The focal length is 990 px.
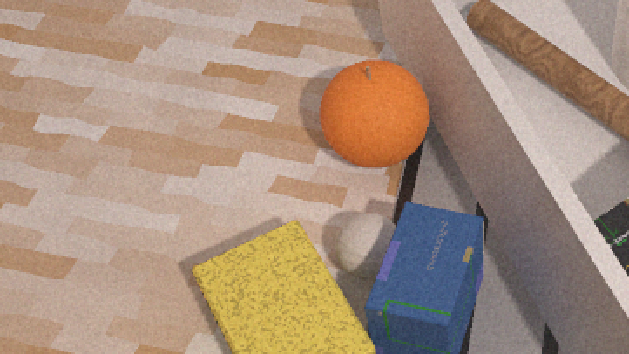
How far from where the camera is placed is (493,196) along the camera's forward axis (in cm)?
58.7

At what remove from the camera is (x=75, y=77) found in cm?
75.6

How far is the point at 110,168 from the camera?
69.6 centimetres

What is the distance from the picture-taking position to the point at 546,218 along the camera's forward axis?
0.500m
